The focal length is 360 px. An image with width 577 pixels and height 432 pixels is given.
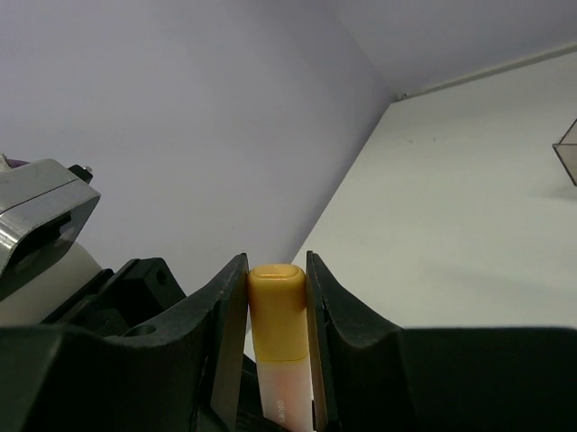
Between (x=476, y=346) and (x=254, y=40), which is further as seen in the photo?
(x=254, y=40)

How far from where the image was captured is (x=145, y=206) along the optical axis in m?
0.576

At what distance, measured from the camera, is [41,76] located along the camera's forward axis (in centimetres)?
49.3

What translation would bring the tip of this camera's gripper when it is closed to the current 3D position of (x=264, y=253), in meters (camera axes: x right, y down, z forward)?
(-0.044, 0.047, 0.535)

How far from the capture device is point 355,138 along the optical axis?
771 mm

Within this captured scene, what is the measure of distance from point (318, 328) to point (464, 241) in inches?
15.95

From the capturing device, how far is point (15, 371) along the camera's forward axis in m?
0.032

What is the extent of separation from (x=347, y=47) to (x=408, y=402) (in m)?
0.815

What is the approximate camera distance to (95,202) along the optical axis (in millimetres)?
146

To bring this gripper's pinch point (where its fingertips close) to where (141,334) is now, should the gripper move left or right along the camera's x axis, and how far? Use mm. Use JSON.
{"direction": "left", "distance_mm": 25}

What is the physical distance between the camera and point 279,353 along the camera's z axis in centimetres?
14.6

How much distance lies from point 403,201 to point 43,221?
0.509 metres

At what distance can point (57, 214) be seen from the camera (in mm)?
123

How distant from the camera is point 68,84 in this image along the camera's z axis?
1.676 ft

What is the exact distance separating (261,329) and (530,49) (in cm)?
66.5

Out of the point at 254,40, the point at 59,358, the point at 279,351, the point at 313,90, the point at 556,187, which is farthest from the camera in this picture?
the point at 313,90

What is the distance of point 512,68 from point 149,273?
0.649 meters

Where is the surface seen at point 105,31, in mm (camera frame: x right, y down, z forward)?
(-277, -281, 530)

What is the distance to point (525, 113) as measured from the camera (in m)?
0.482

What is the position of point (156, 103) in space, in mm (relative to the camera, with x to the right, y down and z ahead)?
(-216, -186, 573)

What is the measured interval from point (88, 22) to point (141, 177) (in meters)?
0.237

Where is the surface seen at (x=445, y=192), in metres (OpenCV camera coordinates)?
(0.220, -0.037, 0.501)

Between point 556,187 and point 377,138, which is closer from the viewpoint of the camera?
point 556,187

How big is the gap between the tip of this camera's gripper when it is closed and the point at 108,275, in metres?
0.088

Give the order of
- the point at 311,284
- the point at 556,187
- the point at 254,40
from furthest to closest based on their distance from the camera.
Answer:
the point at 254,40 → the point at 556,187 → the point at 311,284

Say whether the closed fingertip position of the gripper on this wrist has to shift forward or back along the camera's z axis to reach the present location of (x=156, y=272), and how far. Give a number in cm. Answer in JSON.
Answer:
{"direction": "forward", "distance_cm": 2.7}

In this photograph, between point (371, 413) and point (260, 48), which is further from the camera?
point (260, 48)
